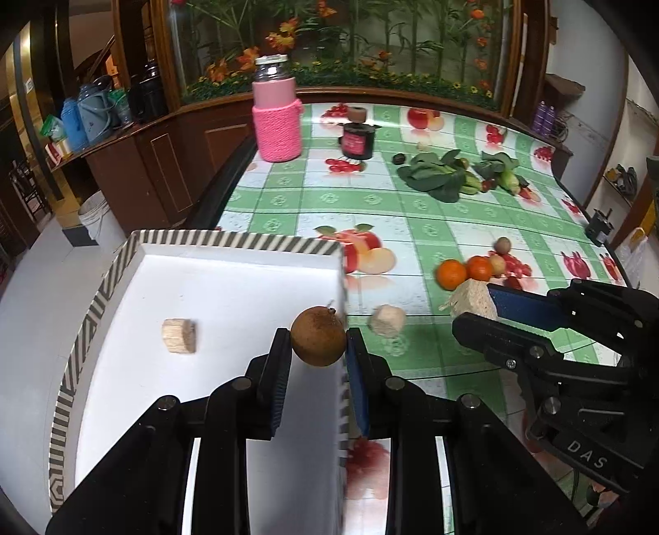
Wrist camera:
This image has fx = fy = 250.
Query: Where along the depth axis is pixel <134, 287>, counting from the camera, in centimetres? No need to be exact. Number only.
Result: 21
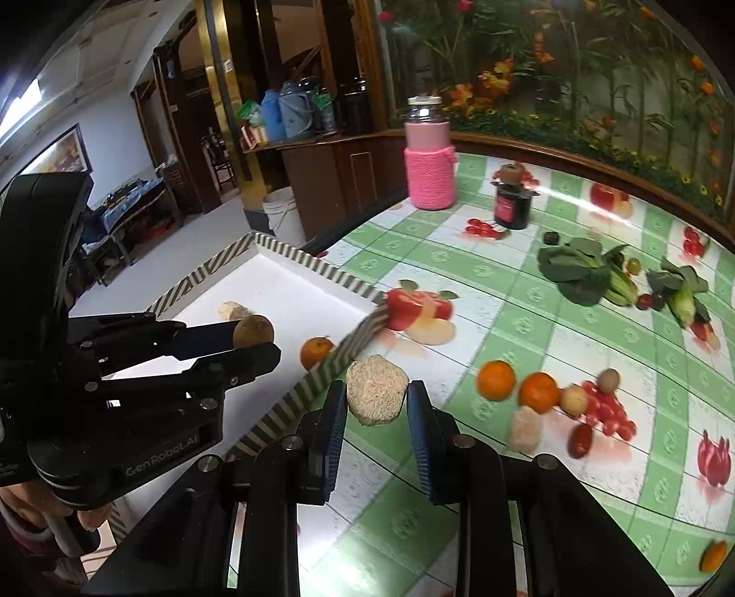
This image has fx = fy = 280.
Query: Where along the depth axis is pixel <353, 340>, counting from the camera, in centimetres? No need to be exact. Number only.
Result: 23
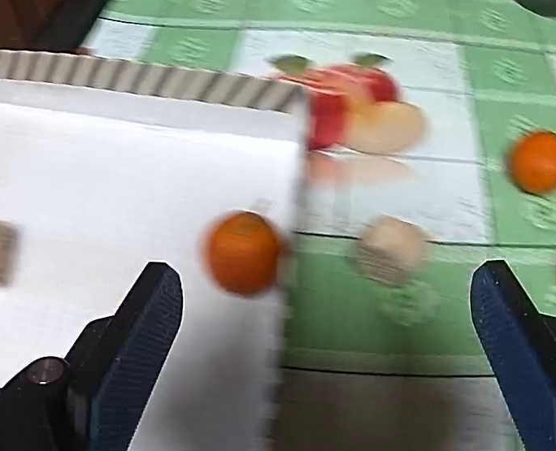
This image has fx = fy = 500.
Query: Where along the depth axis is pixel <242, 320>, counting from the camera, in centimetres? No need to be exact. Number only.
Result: 19
